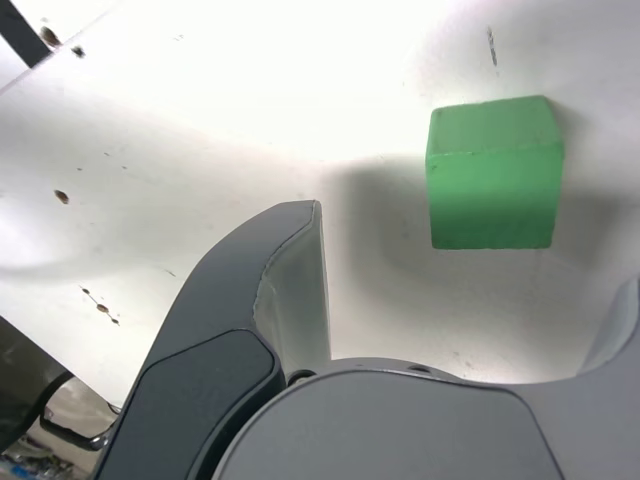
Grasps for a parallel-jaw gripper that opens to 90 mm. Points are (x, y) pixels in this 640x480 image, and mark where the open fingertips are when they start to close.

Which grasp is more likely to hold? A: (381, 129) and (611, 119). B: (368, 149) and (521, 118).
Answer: A

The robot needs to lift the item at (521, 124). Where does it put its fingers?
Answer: [[403, 167], [579, 154]]

